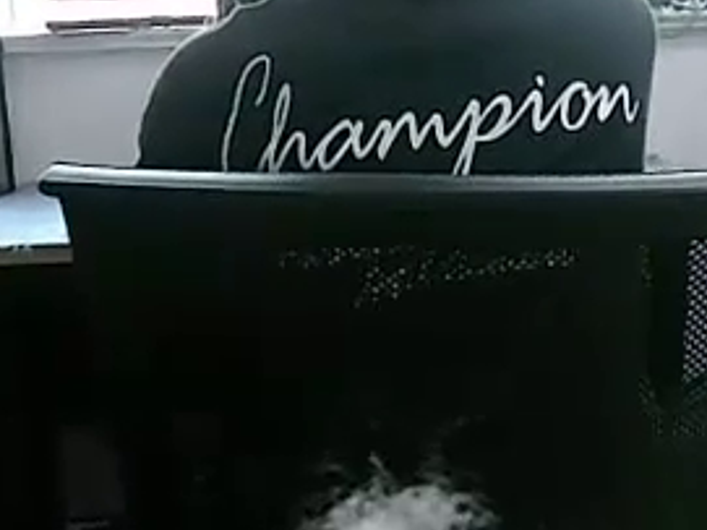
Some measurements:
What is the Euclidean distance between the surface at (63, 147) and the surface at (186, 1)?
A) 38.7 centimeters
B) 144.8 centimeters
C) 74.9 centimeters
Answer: A
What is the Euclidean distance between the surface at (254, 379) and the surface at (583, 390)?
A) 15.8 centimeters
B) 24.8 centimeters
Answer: A
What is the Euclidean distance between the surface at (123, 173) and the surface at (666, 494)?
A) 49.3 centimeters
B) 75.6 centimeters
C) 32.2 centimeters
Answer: C
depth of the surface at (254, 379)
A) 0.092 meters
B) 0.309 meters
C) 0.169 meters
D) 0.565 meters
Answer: D
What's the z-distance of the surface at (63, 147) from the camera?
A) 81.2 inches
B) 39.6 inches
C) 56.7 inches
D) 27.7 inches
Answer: A
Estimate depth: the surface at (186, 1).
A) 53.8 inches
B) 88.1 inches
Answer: B
